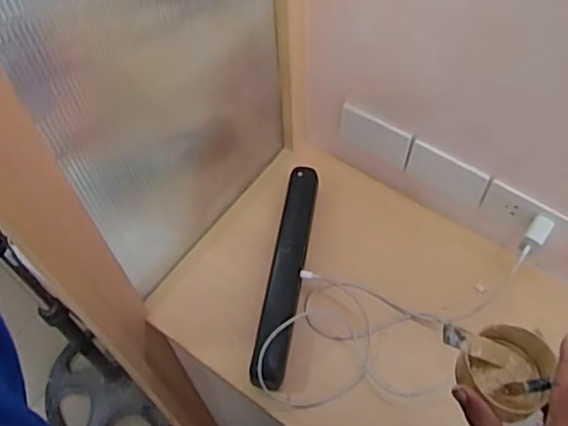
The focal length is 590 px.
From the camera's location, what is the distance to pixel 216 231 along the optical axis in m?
0.945

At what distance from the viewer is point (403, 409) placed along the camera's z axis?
0.782m

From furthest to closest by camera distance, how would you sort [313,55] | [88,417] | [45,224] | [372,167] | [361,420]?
[88,417] > [372,167] > [313,55] > [361,420] > [45,224]

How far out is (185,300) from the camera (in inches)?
35.08

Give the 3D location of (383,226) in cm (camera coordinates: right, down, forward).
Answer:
(16.0, 2.1, 94.5)

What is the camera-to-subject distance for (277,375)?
778 millimetres

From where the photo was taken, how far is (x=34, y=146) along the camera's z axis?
20.66 inches

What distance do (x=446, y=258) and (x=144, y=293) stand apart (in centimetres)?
46.3

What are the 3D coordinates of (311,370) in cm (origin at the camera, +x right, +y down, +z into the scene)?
(3.8, 21.9, 82.5)

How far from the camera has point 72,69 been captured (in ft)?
3.148

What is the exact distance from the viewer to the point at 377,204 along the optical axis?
38.02 inches

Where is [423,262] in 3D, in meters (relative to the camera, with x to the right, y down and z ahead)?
(0.214, 0.076, 0.908)

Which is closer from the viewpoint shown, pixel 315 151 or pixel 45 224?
pixel 45 224

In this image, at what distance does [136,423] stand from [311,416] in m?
0.932

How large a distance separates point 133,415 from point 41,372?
0.287 meters

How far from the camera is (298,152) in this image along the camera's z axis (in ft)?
3.336

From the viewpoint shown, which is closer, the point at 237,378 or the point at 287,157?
the point at 237,378

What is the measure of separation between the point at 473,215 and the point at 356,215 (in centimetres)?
17.9

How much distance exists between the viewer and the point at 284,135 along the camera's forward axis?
998 millimetres

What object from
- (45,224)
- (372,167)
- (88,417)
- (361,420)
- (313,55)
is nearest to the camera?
(45,224)

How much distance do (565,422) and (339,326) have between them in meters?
0.388

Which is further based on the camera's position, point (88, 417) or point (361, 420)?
point (88, 417)

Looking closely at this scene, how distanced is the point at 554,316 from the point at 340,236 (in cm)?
32.7
